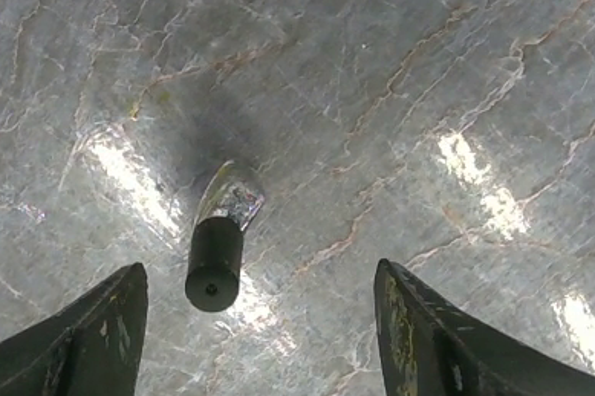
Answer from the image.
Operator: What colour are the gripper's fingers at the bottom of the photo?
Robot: The gripper's fingers are black.
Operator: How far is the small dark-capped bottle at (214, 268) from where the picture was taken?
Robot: 0.156 meters
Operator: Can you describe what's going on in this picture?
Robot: A camera looks down on a shiny grey surface with marble-like veins and bright patches of reflected light. A small object with a dark cylindrical end and a clear, glassy-looking part sits left of centre. Two worn gripper fingers reach in from the bottom corners, on either side of it.
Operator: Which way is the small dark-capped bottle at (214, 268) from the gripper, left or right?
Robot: Left
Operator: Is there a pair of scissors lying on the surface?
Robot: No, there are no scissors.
